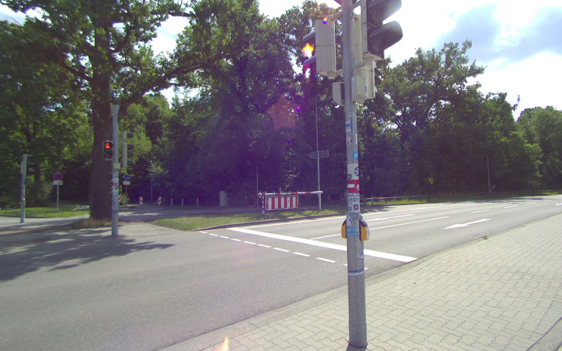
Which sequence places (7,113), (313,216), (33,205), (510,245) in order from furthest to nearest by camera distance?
(7,113) > (33,205) > (313,216) > (510,245)

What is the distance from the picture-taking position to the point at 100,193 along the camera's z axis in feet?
45.2

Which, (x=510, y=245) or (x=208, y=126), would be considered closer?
(x=510, y=245)

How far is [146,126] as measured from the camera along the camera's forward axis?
165 ft

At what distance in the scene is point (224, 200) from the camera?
28.2 m

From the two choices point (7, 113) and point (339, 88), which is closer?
point (339, 88)

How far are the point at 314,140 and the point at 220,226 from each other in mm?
22756

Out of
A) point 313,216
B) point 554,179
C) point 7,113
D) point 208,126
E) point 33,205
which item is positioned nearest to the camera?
point 313,216

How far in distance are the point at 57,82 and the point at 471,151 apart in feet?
183

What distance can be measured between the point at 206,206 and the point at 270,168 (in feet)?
22.8

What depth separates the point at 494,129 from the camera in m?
42.7

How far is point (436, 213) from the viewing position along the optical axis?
51.2 feet

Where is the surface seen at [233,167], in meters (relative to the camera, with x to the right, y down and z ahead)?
(-4.47, -0.74, 29.14)

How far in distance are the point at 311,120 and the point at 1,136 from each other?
34054 millimetres

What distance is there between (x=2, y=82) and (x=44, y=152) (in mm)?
8750

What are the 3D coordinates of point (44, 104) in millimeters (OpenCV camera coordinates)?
(-30036, -8670, 39039)

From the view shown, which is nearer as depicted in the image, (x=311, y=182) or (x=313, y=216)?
(x=313, y=216)

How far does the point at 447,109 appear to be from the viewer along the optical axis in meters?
54.1

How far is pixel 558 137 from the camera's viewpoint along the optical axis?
7304 centimetres

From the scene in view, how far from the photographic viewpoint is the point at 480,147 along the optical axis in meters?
44.0

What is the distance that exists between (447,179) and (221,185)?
128 ft

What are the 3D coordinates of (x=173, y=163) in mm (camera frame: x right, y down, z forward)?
(-12291, -1302, 35368)

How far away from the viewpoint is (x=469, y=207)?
19.0 meters
